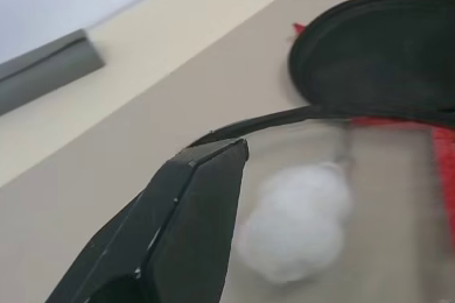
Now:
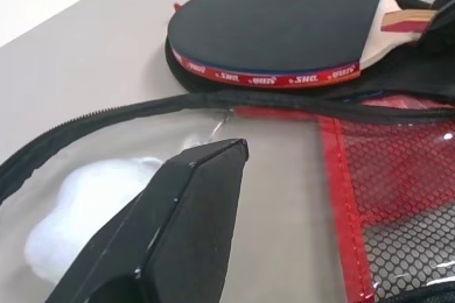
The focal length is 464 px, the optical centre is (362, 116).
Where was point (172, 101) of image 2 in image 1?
[297, 112]
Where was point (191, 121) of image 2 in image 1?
[313, 131]
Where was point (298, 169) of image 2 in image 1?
[412, 175]
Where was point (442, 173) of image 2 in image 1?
out of view
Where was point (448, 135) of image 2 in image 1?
out of view
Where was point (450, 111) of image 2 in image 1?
out of view
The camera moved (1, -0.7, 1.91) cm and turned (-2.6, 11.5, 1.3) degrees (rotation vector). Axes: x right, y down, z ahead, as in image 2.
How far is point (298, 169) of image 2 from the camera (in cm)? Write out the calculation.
Match in image 1: (412, 175)
Lens distortion: small
Without the rotation = (412, 175) rotated by (2.6, -11.5, -1.3) degrees = (320, 153)
Shift in x = 320 - 298 = 22 px
Pixels from centre = 320 - 362 = -42 px
Depth = (focal length * move right - pixels from centre * move ahead) / shift = (464 * 1 - (-42) * 1.91) / 22 = (464 - (-80.22)) / 22 = 544.22 / 22 = 24.7 cm
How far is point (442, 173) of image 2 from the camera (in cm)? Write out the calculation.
Match in image 1: out of view, so can't triangulate
Depth by eye: about 23.4 cm
